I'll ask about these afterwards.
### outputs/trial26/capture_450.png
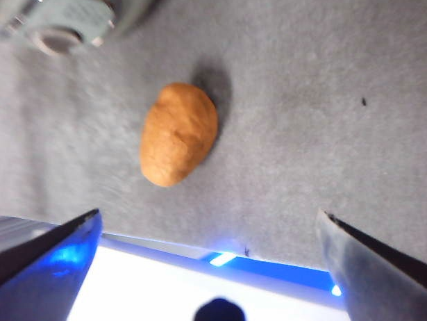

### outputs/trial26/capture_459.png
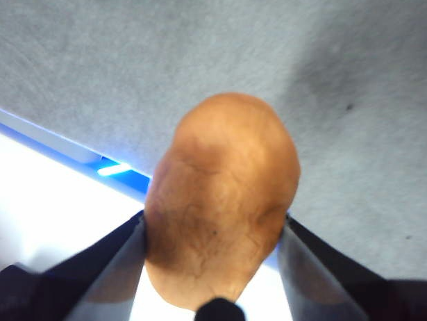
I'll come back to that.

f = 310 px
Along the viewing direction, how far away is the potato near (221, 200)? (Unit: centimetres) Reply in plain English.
It's roughly 10.3 centimeters from the lens.
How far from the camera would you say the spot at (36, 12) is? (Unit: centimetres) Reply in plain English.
The camera is 28.8 centimeters from the spot at (36, 12).
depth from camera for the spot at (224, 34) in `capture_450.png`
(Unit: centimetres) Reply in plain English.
Approximately 26.8 centimeters.
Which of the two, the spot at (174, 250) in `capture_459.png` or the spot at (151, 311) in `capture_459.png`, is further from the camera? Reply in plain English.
Probably the spot at (151, 311) in `capture_459.png`.
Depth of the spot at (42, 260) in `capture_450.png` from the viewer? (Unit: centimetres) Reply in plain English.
Maybe 8.9 centimeters.
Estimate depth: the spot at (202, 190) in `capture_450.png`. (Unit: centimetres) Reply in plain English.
Around 31.3 centimeters.
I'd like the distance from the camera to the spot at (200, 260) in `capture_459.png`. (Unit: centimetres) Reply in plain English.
Somewhere near 10.9 centimeters.
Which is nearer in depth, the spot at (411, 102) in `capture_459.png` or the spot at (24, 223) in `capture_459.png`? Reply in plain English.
Should be the spot at (411, 102) in `capture_459.png`.
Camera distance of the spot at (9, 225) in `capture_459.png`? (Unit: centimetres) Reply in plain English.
Its depth is about 34.0 centimeters.
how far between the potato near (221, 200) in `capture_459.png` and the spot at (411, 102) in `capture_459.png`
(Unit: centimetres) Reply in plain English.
Just about 22.8 centimeters.
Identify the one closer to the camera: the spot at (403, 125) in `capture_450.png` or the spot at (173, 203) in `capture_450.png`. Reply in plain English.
The spot at (403, 125) in `capture_450.png`, it seems.
